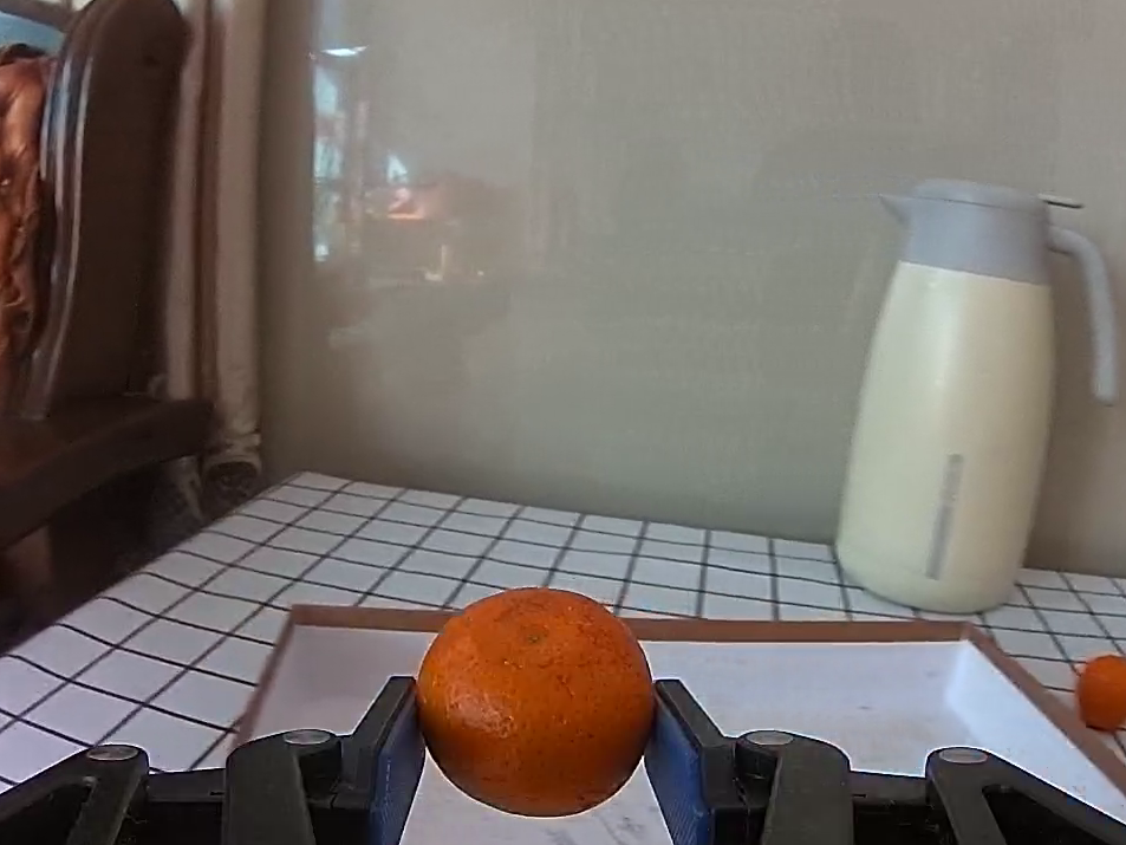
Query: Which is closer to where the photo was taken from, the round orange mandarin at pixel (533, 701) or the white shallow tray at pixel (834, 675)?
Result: the round orange mandarin
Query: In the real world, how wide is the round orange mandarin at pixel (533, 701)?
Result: 36 mm
